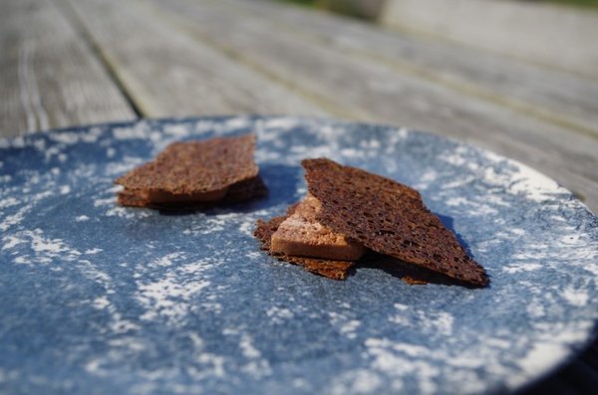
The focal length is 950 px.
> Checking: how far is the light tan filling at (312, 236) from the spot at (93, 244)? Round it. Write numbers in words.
Two inches
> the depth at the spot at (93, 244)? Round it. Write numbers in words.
Ten inches
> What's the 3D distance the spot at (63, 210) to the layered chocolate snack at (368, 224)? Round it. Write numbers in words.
Four inches
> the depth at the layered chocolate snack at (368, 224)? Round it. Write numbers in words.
Nine inches
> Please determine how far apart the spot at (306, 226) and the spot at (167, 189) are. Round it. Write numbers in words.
Two inches
